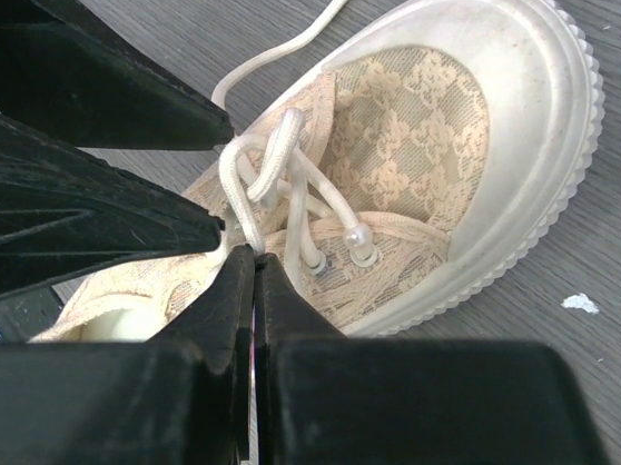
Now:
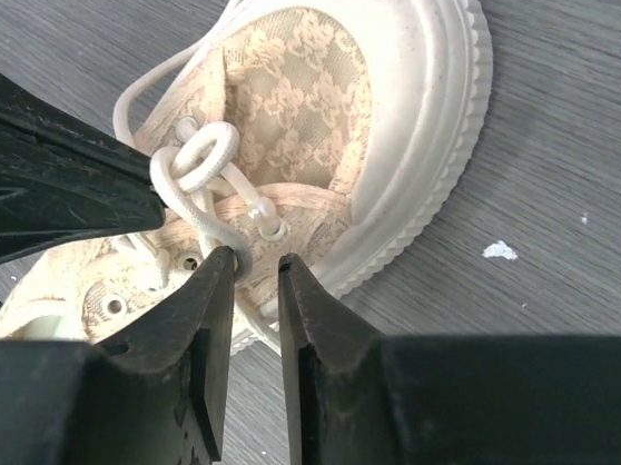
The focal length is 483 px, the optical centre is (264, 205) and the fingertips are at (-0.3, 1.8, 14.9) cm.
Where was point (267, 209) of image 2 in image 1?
[365, 236]
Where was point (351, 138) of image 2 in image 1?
[460, 178]
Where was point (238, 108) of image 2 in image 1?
[337, 132]
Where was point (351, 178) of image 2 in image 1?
[454, 216]
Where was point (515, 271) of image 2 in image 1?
[595, 326]
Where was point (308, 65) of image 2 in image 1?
[421, 101]
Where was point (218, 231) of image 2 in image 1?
[307, 250]
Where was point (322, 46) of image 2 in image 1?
[441, 86]
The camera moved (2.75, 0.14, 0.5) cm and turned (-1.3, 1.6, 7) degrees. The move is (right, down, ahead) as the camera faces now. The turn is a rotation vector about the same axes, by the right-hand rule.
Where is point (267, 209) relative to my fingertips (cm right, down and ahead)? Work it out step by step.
Same point in image 1: (365, 236)
Lens distortion: small
With the camera's turn undone = (365, 236) rotated by (1.3, -1.6, -7) degrees = (353, 213)
Shift in x = 353 − 267 = 86 px
Pixels from centre = 353 − 264 = 89 px
Depth = (focal length × move right − pixels from centre × move ahead) ÷ shift = (483 × 2.75 − 89 × 0.5) ÷ 86 = (1328.25 − 44.5) ÷ 86 = 1283.75 ÷ 86 = 14.9 cm
Right of the camera = (x − centre x) × depth ÷ focal length = (267 − 264) × 14.9 ÷ 483 = 0.1 cm
Down from the camera = (y − centre y) × depth ÷ focal length = (209 − 205) × 14.9 ÷ 483 = 0.1 cm
Offset = (right, down, depth) − fingertips = (0.1, 0.1, 14.9) − (-0.3, 1.8, 14.9) = (0.4, -1.7, 0.0) cm
Between the fingers? maybe
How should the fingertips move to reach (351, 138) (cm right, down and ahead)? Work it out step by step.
Same point in image 1: (460, 178)
Lens distortion: small
With the camera's turn undone = (460, 178) rotated by (1.3, -1.6, -7) degrees = (440, 145)
Shift in x = 440 − 351 = 89 px
Pixels from centre = 440 − 264 = 176 px
Depth = (focal length × move right − pixels from centre × move ahead) ÷ shift = (483 × 2.75 − 176 × 0.5) ÷ 89 = (1328.25 − 88) ÷ 89 = 1240.25 ÷ 89 = 13.9 cm
Right of the camera = (x − centre x) × depth ÷ focal length = (351 − 264) × 13.9 ÷ 483 = 2.5 cm
Down from the camera = (y − centre y) × depth ÷ focal length = (138 − 205) × 13.9 ÷ 483 = -1.9 cm
Offset = (right, down, depth) − fingertips = (2.5, -1.9, 13.9) − (-0.3, 1.8, 14.9) = (2.8, -3.7, -1.0) cm
Between the fingers? no
